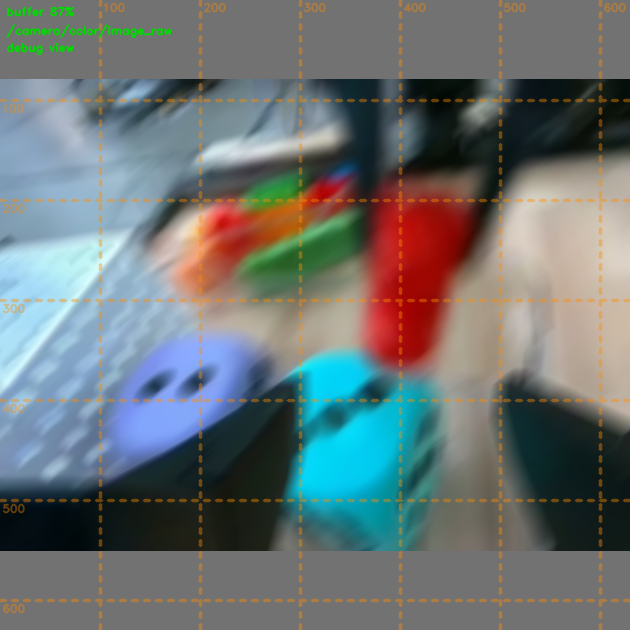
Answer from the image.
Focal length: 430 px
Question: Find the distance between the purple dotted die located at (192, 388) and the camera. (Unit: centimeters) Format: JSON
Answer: {"estimate_cm": 23.9}

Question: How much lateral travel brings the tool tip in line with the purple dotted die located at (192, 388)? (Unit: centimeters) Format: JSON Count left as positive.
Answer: {"left_cm": 10.8}

